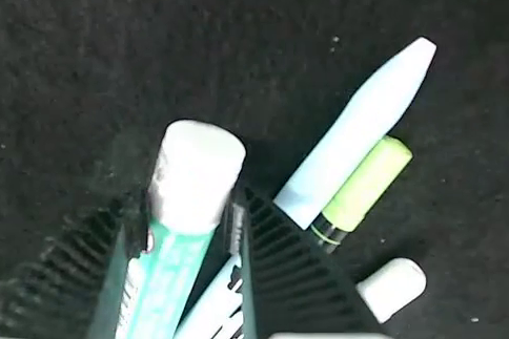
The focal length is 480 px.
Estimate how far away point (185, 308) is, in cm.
15.6
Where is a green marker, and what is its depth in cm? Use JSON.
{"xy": [366, 187], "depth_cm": 12.3}
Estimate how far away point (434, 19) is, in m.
0.111
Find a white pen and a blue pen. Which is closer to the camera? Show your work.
White pen: pixel (392, 281), depth: about 13.7 cm
Blue pen: pixel (361, 129), depth: about 11.6 cm
Compare the depths: 11.6 < 13.7
Closer: blue pen
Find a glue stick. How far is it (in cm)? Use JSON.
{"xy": [192, 165], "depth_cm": 11.5}
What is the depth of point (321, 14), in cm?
11.1
